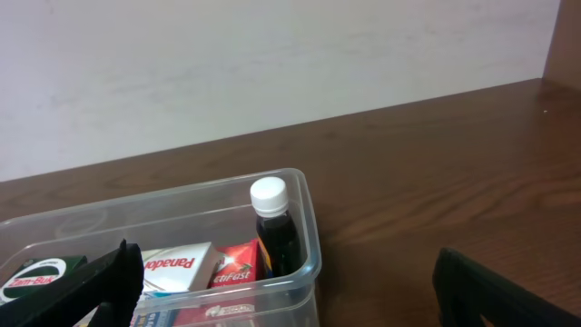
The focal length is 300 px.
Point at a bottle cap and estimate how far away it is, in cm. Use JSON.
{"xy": [269, 196], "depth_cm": 21.8}
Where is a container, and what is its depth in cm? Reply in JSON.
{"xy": [201, 213], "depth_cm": 29.0}
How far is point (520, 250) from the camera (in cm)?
27.0
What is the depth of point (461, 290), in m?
0.081
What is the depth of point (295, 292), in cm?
18.4
